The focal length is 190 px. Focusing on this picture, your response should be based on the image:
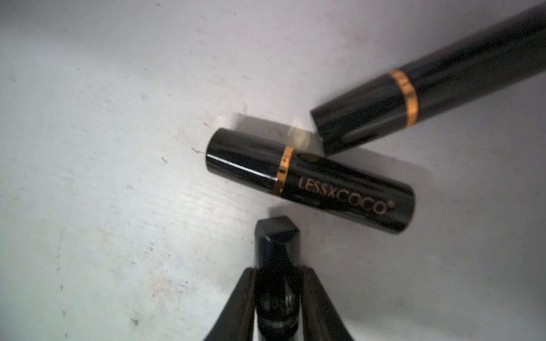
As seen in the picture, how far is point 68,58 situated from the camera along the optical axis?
3.75 inches

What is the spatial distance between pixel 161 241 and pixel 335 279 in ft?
0.31

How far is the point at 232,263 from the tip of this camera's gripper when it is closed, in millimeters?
24

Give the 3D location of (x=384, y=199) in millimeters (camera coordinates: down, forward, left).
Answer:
(10, 66, -38)

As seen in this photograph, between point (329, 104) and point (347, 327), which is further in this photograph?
point (347, 327)

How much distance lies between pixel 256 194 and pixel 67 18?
12.1 cm

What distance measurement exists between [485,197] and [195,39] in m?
0.14

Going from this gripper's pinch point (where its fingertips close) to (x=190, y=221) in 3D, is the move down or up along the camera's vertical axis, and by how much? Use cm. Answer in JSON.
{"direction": "up", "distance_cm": 2.5}

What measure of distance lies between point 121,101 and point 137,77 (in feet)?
0.05

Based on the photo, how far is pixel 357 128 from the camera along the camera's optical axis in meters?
0.07

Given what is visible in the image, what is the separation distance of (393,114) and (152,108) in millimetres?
104

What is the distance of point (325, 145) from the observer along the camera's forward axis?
0.07 metres

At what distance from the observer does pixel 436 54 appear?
0.204 ft

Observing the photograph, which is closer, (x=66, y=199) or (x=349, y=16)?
(x=349, y=16)

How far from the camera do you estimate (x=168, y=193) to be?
100 mm

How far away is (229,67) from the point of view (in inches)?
3.35

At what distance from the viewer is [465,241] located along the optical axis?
0.08 meters

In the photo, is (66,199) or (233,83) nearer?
(233,83)

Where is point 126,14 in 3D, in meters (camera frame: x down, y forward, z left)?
(-0.066, 0.088, 0.068)

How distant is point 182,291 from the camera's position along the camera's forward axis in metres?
0.11

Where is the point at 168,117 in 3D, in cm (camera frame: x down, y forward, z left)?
(-2.3, 9.3, 5.2)

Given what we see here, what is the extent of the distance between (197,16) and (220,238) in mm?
97

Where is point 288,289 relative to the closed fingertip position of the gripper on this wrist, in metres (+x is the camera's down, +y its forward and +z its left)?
(-0.004, -0.016, -0.005)

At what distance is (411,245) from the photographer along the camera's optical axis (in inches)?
3.39

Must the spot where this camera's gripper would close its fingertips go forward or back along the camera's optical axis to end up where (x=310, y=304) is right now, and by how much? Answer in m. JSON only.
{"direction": "back", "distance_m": 0.023}
